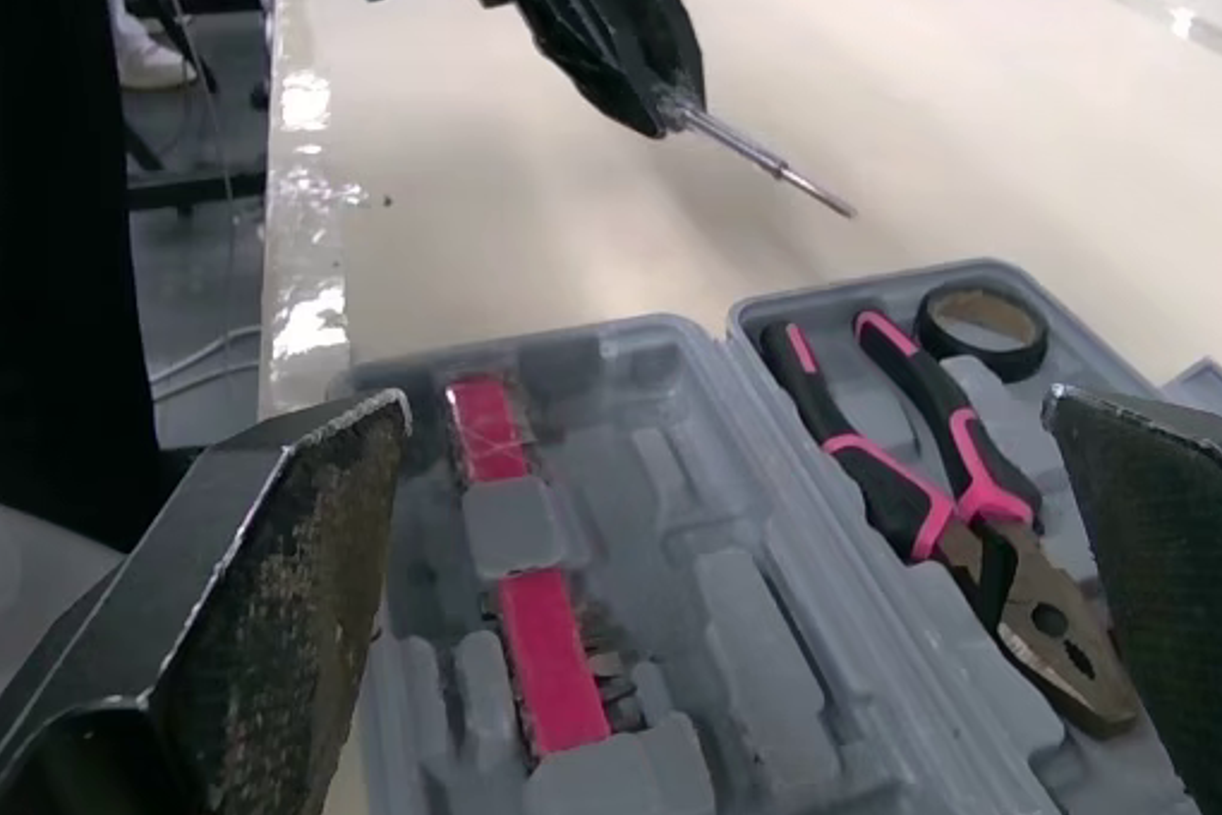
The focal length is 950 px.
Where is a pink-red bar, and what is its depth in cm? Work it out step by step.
Pixel: (537, 619)
Opposite edges: (517, 671), (581, 652)
Apparent size = √((581 − 517)² + (671 − 652)²) = 67 px
Physical size ≈ 1.5 cm
Depth = focal length × physical size / apparent size = 950 × 1.5 / 67 = 21.3 cm
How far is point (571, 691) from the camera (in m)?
0.207
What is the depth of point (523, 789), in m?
0.195
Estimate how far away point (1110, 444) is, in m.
0.089
